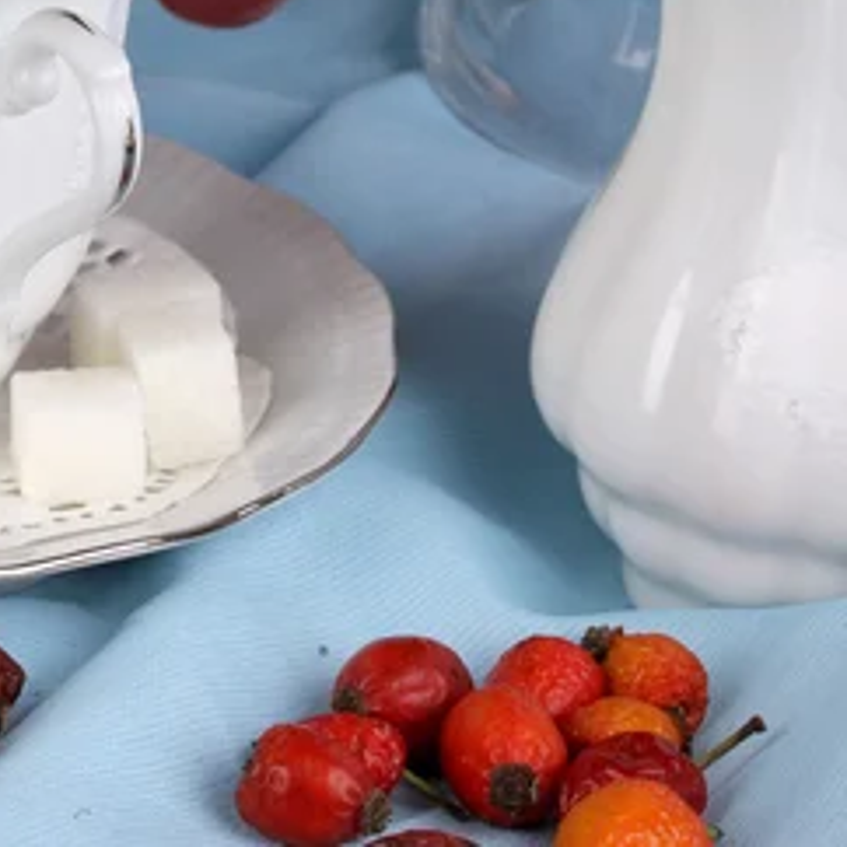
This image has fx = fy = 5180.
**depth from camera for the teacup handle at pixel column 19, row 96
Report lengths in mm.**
about 629mm

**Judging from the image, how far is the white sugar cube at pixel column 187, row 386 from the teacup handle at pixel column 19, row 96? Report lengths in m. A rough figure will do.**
about 0.05m

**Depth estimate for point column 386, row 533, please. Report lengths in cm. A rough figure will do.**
about 65cm

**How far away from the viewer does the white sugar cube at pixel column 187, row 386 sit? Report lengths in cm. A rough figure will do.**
about 64cm

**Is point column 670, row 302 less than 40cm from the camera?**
no

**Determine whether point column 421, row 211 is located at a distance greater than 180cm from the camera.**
no

